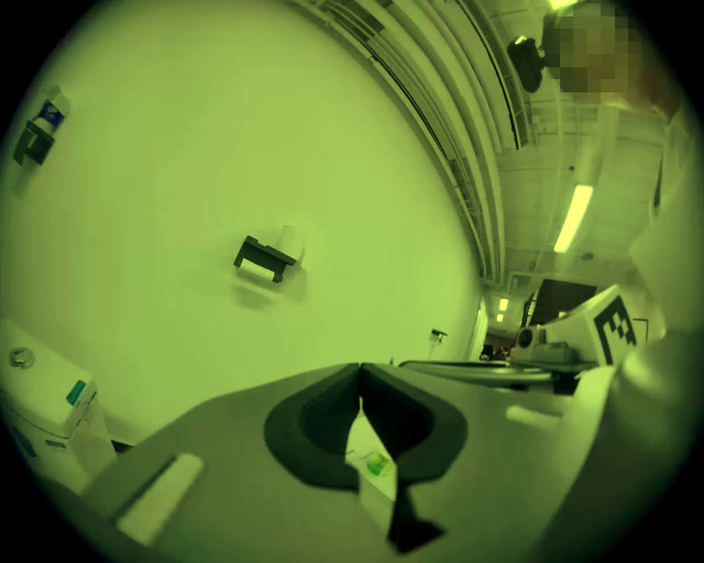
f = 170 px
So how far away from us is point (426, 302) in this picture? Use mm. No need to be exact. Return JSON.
{"value_mm": 1386}
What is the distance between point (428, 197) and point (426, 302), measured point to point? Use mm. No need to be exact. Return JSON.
{"value_mm": 902}
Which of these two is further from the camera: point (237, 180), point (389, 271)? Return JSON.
{"value": "point (389, 271)"}
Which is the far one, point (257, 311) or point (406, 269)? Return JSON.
{"value": "point (406, 269)"}
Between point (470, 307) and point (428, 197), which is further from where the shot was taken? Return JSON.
{"value": "point (470, 307)"}
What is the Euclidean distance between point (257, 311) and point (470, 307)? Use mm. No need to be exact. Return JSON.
{"value_mm": 3330}
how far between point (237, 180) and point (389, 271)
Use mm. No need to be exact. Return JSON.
{"value_mm": 868}
